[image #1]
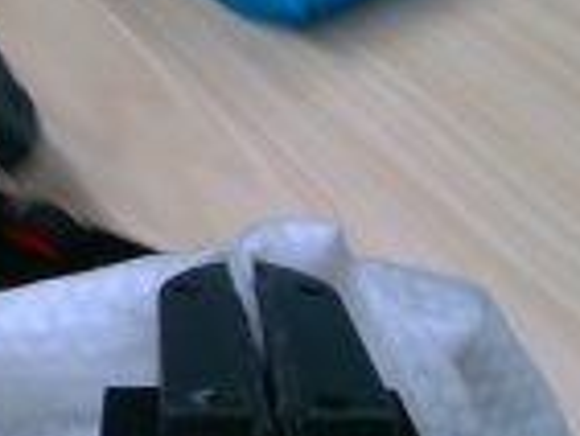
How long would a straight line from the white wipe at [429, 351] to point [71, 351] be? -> around 41 millimeters
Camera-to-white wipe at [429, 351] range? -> around 107 millimeters
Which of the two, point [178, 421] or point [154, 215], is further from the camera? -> point [154, 215]
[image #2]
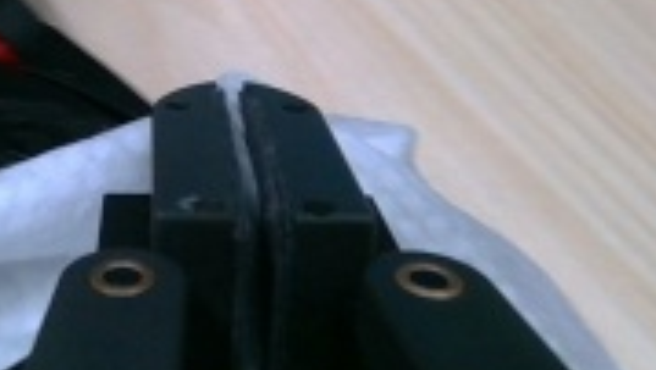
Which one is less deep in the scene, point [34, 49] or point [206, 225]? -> point [206, 225]
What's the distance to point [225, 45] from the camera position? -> around 176 millimeters
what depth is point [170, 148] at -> around 81 millimeters
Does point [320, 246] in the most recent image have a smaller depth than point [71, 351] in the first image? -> yep
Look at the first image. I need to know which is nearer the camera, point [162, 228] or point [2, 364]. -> point [2, 364]
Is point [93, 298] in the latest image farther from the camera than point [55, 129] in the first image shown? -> nope
